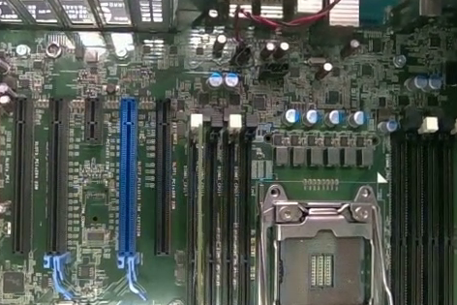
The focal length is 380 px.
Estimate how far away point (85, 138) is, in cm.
22.5
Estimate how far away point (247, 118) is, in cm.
21.2
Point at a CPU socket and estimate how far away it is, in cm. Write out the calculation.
Location: (321, 273)
Edge pixels: (257, 271), (385, 268)
Apparent size = sqrt((385 - 257)**2 + (271 - 268)**2) = 128 px
True size ~ 7.7 cm
Depth = focal length * true size / apparent size = 380 * 7.7 / 128 = 22.9 cm
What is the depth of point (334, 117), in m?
0.22
